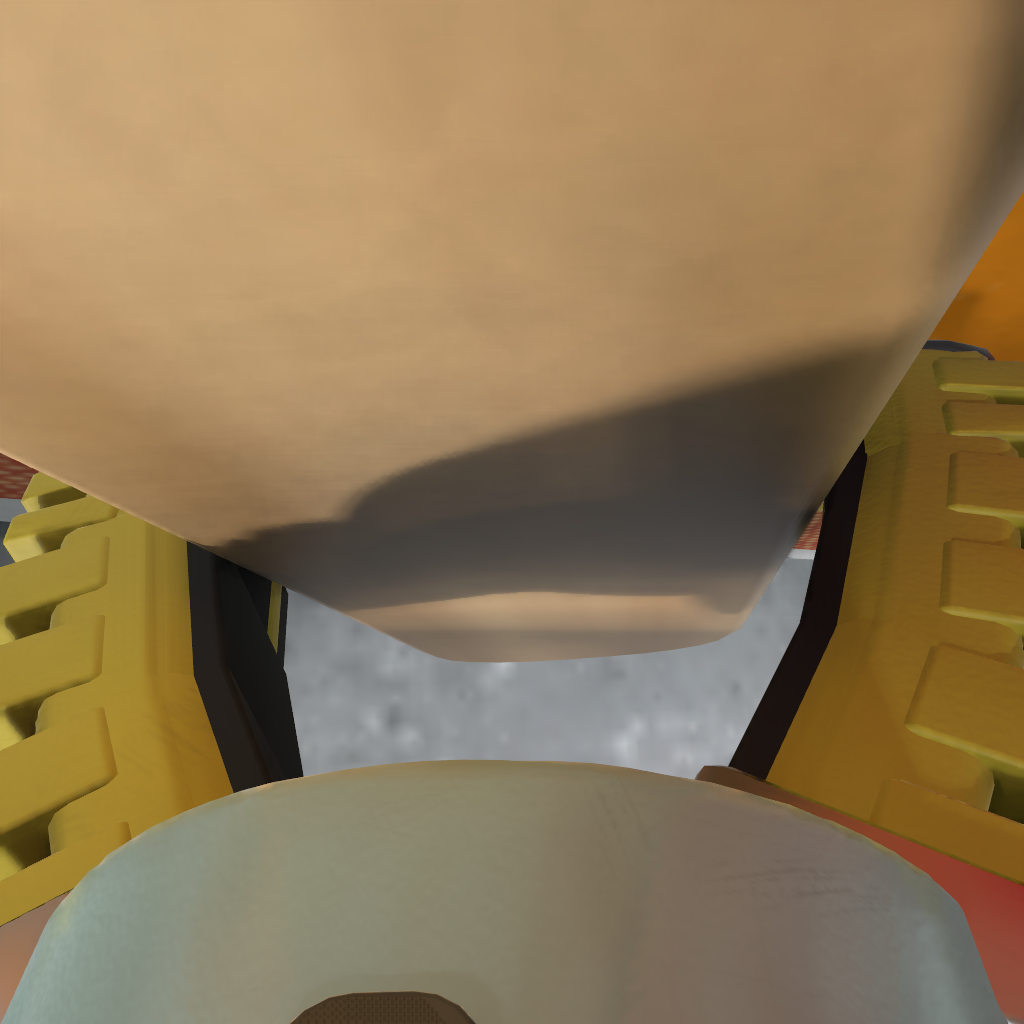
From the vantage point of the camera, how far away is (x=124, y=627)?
86 millimetres

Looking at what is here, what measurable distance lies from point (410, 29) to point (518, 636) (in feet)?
0.480

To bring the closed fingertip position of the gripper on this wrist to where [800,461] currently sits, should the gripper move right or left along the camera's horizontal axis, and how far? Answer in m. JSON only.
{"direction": "right", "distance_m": 0.020}

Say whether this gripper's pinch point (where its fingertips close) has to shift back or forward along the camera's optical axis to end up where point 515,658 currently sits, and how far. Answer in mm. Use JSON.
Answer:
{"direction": "forward", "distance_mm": 89}

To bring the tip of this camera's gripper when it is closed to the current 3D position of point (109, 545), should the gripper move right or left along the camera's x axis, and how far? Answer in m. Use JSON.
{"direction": "left", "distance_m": 0.047}

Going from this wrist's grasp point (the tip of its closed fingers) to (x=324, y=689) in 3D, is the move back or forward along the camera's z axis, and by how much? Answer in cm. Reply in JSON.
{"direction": "forward", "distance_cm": 17.5}

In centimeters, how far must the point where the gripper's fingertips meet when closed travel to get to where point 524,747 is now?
21.7

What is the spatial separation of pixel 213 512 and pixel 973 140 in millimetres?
60

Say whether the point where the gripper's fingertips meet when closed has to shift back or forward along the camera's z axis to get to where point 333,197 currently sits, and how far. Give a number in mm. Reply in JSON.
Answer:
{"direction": "back", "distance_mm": 85}

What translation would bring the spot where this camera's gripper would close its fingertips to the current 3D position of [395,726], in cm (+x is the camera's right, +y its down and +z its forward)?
(-4.2, 7.3, 18.2)

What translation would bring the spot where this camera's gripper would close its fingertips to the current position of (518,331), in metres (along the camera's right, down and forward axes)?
(-0.002, -0.009, -0.073)

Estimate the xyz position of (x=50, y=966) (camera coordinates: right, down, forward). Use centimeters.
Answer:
(-2.5, 2.5, 4.8)

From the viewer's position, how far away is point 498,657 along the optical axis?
20.3cm

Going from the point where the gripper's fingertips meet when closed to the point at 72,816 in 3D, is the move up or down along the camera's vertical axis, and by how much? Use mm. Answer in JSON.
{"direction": "down", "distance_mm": 24}

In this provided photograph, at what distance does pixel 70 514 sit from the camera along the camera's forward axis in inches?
4.05

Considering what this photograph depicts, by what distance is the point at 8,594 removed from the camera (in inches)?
3.61

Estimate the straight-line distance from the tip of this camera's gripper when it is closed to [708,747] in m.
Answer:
0.263

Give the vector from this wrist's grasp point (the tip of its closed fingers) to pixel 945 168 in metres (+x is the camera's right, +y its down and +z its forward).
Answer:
(0.014, -0.013, -0.085)

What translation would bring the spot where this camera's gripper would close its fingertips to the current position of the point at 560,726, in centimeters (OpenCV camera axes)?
(1.5, 8.0, 20.8)

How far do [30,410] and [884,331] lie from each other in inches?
1.89
